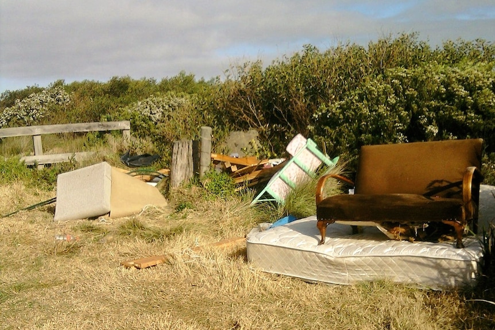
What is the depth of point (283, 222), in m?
6.48
